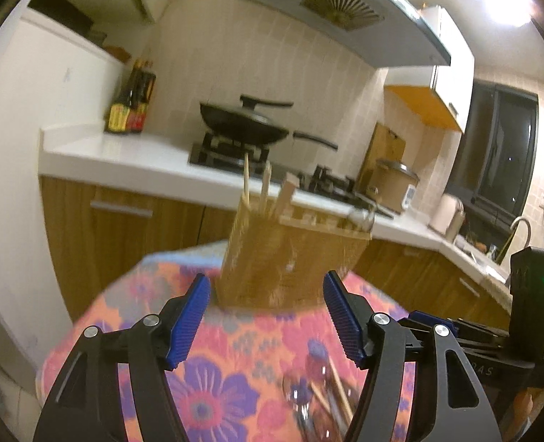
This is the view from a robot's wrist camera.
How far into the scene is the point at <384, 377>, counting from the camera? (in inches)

1.9 inches.

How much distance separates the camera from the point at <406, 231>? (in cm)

It's roughly 67.8 centimeters from the lens.

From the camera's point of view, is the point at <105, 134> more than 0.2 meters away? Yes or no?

yes

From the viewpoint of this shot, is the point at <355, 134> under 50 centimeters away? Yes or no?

no

